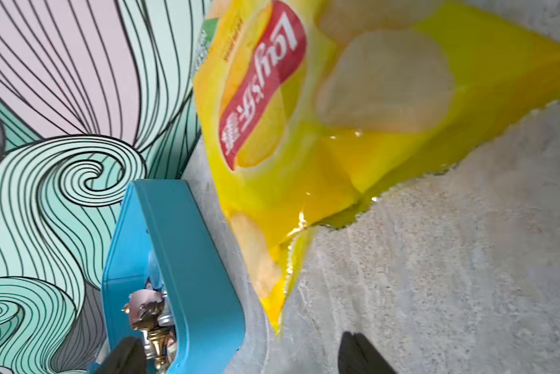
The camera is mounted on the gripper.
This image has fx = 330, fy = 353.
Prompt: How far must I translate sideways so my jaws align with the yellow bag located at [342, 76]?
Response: 3.9 centimeters to the right to line up with the yellow bag located at [342, 76].

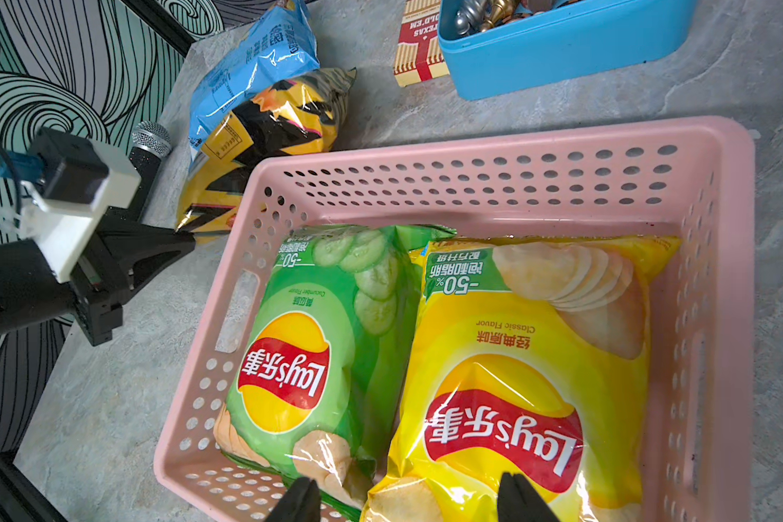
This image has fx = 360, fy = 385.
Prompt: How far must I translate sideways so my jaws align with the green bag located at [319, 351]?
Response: 5.8 centimeters to the left to line up with the green bag located at [319, 351].

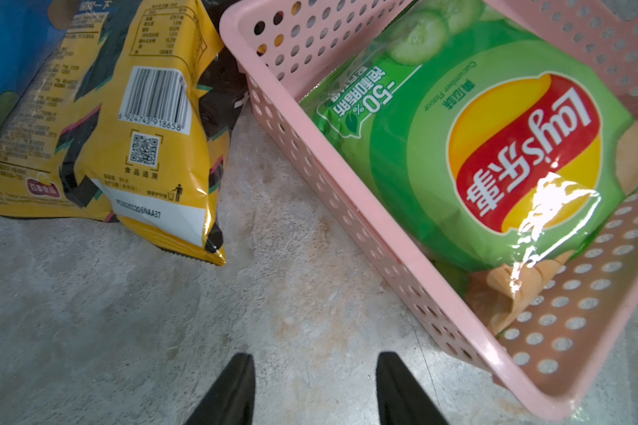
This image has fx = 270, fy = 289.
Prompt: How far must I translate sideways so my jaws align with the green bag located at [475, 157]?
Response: 8.9 centimeters to the right to line up with the green bag located at [475, 157].

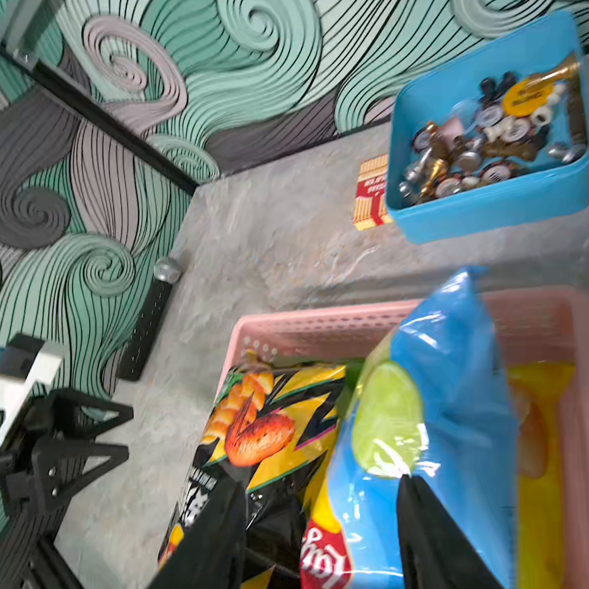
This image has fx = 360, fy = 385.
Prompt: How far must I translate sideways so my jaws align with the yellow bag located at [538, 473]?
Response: 13.9 centimeters to the right to line up with the yellow bag located at [538, 473].

